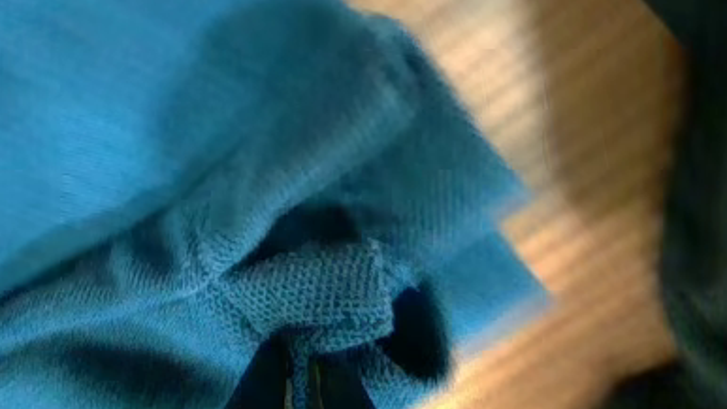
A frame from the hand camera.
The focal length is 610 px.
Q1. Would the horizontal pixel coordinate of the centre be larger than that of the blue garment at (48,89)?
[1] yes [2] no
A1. 1

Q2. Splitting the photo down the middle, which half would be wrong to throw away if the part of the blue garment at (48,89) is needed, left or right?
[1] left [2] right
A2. 1

